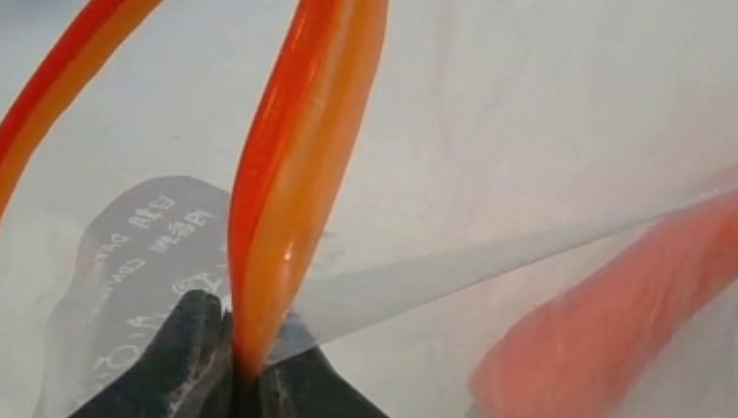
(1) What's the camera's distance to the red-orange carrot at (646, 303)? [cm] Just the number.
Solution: 34.3
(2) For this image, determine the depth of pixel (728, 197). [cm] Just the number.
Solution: 34.4
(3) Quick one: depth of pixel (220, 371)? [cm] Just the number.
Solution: 10.6
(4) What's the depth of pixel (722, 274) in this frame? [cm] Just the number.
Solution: 34.1
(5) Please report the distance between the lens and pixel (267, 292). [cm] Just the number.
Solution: 11.3
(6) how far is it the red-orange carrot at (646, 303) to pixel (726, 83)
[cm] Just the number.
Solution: 8.9
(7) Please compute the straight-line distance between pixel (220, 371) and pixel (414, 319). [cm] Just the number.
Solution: 26.7
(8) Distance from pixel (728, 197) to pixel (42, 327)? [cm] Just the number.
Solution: 30.6
